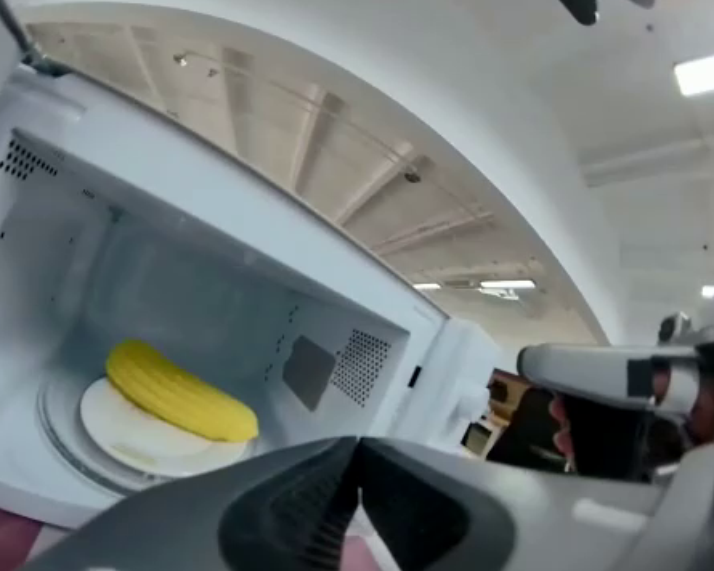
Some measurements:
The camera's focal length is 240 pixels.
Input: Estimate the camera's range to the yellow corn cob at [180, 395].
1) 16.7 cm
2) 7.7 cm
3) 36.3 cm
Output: 1
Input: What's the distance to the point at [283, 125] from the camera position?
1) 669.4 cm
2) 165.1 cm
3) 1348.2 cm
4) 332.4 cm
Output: 4
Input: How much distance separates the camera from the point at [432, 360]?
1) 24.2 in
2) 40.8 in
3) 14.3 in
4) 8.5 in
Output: 4
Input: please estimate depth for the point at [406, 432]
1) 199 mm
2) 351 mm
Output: 1
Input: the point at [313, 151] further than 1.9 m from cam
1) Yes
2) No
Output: 1
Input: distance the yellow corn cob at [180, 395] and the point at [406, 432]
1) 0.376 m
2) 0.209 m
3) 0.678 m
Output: 2
